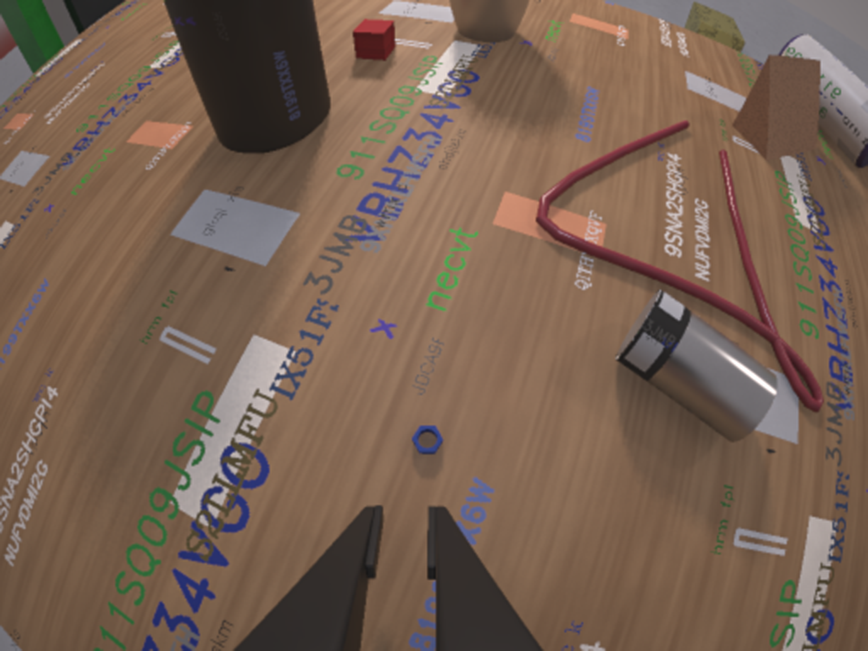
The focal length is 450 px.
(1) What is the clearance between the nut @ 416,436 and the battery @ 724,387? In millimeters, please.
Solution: 73 millimetres
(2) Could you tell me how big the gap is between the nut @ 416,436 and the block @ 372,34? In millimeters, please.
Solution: 253 millimetres
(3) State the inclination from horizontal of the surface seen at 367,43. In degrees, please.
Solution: 90°
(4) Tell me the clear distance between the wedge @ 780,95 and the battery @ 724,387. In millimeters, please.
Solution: 191 millimetres
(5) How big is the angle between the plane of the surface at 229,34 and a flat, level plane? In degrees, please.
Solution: 90°
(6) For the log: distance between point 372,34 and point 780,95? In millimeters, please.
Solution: 291 millimetres
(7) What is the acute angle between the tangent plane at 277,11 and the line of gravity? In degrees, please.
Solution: 0°
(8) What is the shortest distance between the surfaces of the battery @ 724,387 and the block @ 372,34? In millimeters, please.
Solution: 238 millimetres
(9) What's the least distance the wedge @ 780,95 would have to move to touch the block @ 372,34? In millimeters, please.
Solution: 258 millimetres
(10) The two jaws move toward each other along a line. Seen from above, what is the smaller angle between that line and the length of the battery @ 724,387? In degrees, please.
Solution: 38°
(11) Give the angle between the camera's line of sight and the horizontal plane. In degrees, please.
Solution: 63°
